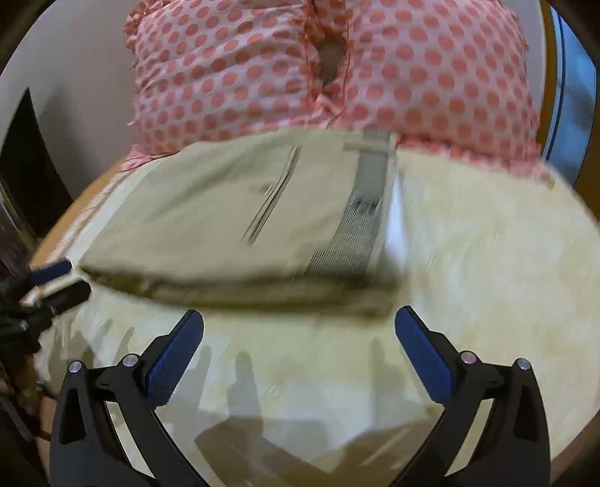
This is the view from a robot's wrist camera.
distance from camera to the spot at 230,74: 303mm
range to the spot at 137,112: 355mm
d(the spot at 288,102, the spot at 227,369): 372mm
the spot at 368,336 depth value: 130mm
